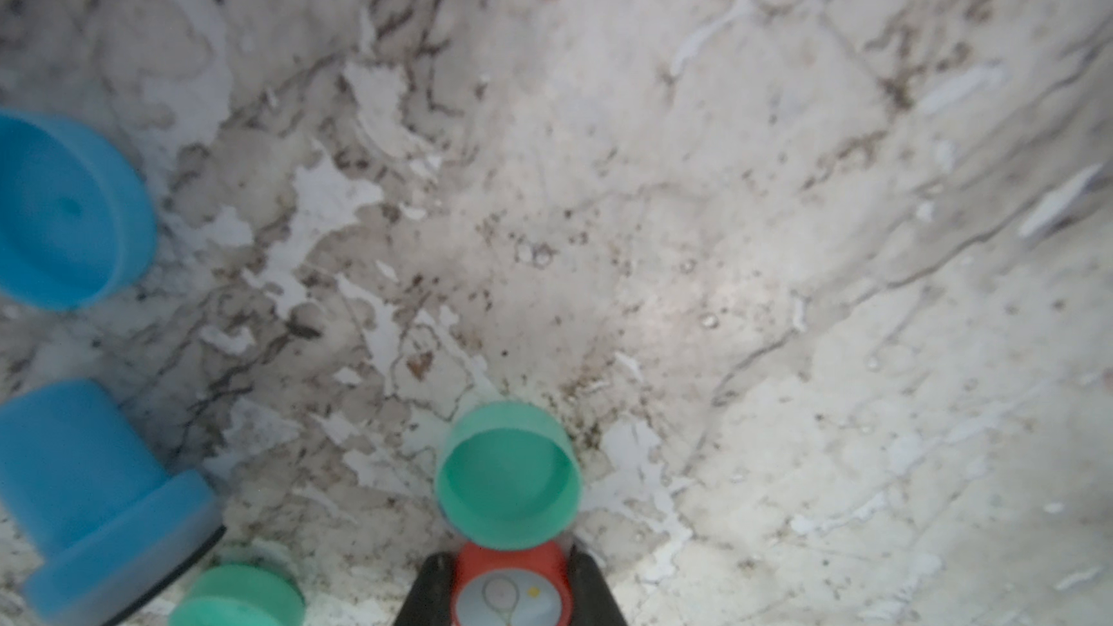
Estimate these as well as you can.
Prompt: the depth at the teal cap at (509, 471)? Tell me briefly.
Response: Looks like 8.3 centimeters.

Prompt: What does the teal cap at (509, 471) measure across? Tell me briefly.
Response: About 2.7 centimeters, judging by the image.

